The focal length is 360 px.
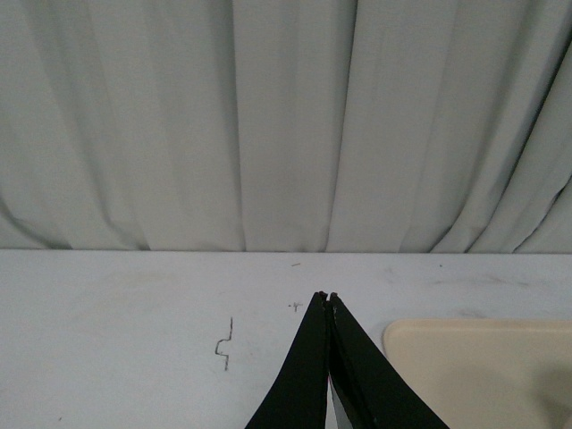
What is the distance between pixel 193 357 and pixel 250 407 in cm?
8.5

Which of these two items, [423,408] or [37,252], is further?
[37,252]

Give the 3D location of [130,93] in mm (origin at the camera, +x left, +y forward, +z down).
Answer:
(164, 376, -134)

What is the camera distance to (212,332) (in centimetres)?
40.7

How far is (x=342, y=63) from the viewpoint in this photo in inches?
14.45

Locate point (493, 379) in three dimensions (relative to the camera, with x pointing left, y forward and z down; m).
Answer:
(-0.210, 0.356, 0.161)

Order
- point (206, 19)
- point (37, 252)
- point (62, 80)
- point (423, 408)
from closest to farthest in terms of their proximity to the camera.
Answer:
point (423, 408), point (206, 19), point (62, 80), point (37, 252)

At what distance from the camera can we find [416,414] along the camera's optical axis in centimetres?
6.0

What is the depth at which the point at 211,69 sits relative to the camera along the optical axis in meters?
0.370

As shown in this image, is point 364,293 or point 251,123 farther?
point 364,293

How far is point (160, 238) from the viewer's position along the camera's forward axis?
512 mm

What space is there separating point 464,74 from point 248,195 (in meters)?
0.279

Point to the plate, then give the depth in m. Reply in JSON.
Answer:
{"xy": [483, 367], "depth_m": 0.369}

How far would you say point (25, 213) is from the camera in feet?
1.609

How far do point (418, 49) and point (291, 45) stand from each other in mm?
126

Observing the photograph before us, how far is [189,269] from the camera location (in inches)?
19.79

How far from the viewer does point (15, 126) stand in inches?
15.61

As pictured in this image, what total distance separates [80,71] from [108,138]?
0.075 metres
